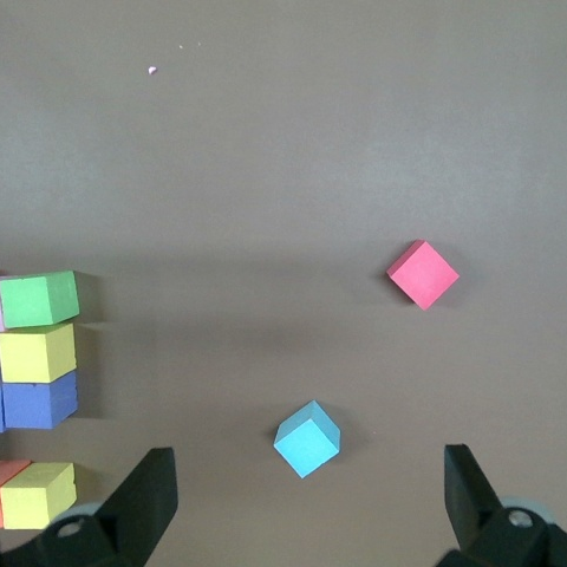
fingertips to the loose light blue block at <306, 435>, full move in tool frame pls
Left by 29 millimeters, down by 174 millimeters, forward by 389 millimeters
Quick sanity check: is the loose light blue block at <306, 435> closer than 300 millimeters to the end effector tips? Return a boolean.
False
